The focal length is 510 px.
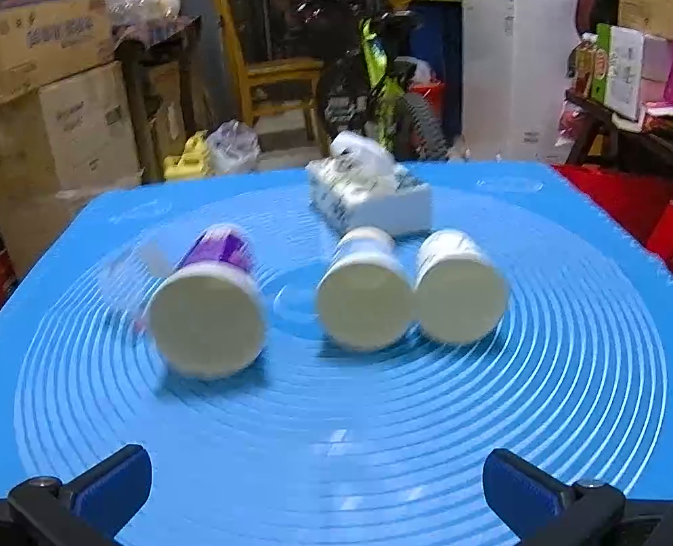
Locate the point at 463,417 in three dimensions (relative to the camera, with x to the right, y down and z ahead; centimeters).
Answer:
(7.7, 8.6, 29.0)

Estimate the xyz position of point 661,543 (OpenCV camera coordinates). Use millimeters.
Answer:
(54, 42, 61)

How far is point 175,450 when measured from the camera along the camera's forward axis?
0.28m

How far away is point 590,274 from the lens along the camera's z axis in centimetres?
42.7

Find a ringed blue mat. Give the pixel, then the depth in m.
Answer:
(557, 403), 0.294 m

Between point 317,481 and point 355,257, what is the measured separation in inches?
5.71

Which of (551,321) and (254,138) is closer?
(551,321)

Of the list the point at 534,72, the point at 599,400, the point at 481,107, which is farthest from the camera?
the point at 481,107

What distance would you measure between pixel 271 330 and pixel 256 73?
192.1 centimetres

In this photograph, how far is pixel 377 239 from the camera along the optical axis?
1.246 ft

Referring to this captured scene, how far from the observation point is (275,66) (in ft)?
6.98

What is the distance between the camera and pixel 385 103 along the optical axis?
3.930 feet

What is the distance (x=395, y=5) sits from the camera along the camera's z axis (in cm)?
236.6

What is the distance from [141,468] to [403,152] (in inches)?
41.03

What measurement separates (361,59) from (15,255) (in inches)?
46.09

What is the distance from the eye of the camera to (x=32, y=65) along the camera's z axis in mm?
864

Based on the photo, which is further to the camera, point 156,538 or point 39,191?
point 39,191

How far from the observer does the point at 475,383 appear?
1.039 feet
